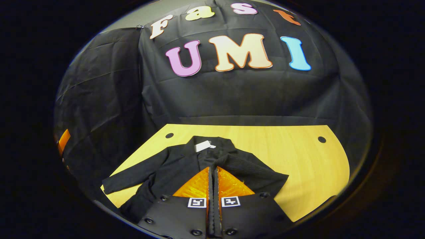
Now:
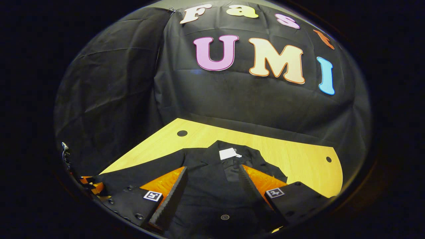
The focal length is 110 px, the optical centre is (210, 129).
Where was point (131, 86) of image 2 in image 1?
[124, 104]
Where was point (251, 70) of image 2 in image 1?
[217, 68]
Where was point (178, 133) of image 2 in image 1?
[166, 136]
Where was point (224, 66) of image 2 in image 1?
[195, 69]
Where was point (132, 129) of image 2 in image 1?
[133, 139]
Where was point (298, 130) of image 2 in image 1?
[284, 113]
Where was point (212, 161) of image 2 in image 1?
[188, 154]
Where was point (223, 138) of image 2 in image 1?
[202, 133]
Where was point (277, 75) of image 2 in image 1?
[241, 65]
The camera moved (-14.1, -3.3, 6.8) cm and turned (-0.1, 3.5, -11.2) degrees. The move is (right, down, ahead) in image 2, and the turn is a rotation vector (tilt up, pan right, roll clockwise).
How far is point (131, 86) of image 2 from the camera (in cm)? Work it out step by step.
Match in image 1: (124, 104)
Lens distortion: too large to triangulate
Depth ≈ 54.8 cm
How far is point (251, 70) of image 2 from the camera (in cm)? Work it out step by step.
Match in image 1: (217, 68)
Lens distortion: too large to triangulate
Depth ≈ 53.1 cm
